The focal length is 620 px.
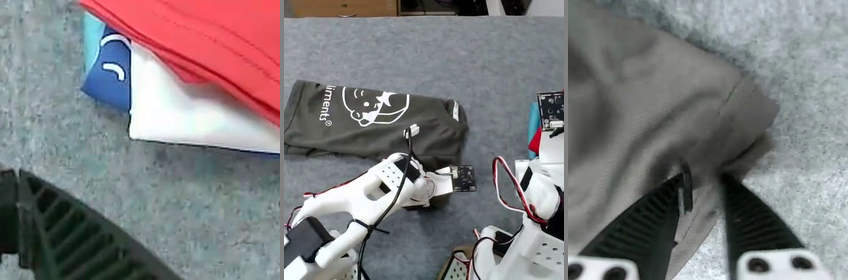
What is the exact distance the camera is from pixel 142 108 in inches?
10.88

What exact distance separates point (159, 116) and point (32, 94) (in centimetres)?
6.4

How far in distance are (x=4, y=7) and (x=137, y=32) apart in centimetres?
7.3

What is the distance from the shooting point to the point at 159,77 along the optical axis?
0.906 ft

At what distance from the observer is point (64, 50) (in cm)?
30.2

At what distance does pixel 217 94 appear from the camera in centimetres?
28.1

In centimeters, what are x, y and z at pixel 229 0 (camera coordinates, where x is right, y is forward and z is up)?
(3.7, 26.5, 5.8)

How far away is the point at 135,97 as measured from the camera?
27.8 centimetres

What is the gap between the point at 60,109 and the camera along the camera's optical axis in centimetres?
30.0

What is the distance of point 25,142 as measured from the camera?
29.4cm

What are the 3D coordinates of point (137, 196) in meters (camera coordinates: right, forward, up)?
(-0.002, 0.312, -0.028)

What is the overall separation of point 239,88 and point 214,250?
3.89 inches

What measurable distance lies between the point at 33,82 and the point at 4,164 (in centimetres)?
4.2

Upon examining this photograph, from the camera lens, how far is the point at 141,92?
0.909 ft

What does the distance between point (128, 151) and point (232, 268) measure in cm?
7.9

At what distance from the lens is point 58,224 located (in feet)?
0.39

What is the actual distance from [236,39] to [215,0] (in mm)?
19

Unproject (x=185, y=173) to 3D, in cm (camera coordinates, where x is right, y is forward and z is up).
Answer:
(2.2, 32.1, -1.6)
